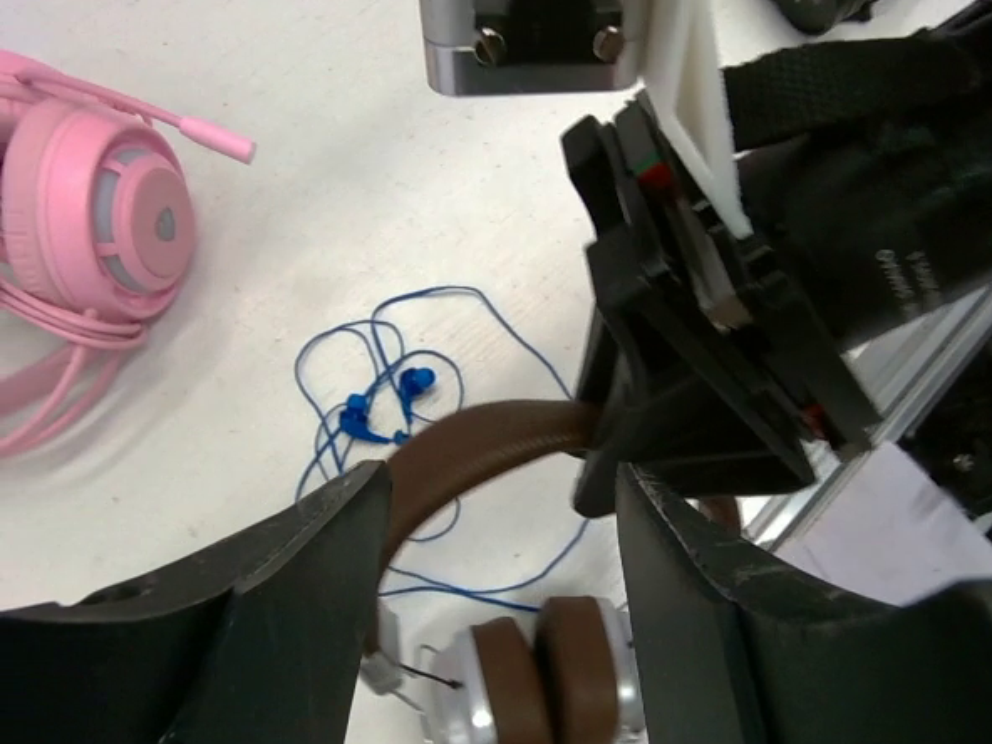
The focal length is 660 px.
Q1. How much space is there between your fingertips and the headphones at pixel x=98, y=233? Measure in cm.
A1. around 25.3 centimetres

